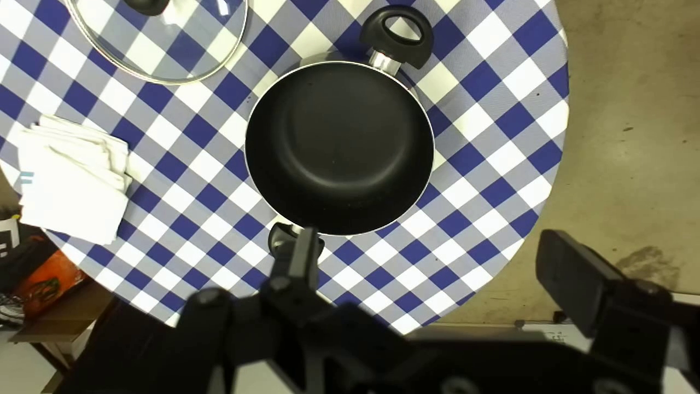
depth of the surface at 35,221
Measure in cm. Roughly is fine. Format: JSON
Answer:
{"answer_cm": 67}
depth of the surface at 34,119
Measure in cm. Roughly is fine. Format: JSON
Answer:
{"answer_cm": 63}
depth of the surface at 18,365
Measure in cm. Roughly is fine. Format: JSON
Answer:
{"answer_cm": 148}
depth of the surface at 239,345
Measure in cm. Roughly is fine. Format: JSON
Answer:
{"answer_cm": 11}
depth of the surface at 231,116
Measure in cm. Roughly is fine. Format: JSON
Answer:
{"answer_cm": 60}
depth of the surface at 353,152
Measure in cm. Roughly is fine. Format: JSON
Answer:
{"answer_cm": 61}
